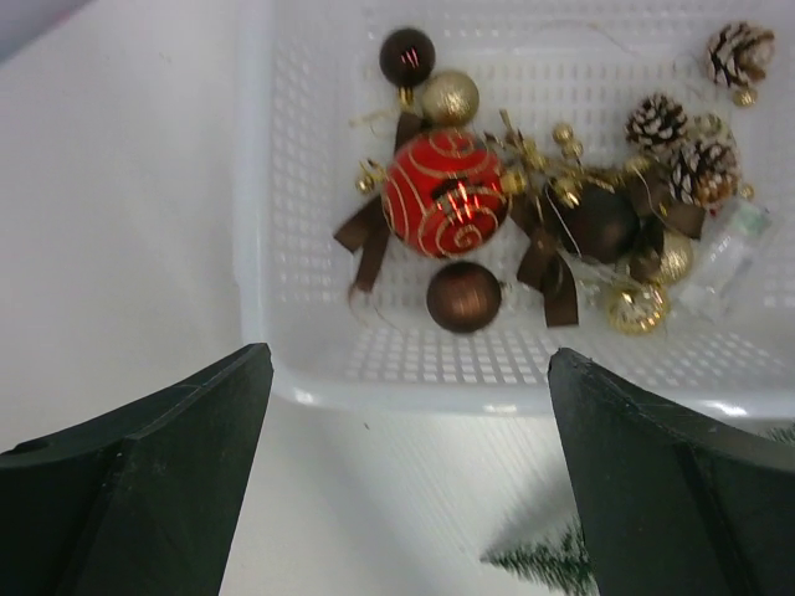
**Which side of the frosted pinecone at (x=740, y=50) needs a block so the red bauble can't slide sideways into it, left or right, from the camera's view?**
left

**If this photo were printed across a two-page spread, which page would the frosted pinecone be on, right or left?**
right

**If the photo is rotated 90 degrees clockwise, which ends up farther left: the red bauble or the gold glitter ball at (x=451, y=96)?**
the red bauble

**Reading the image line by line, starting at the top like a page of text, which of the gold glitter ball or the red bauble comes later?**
the red bauble

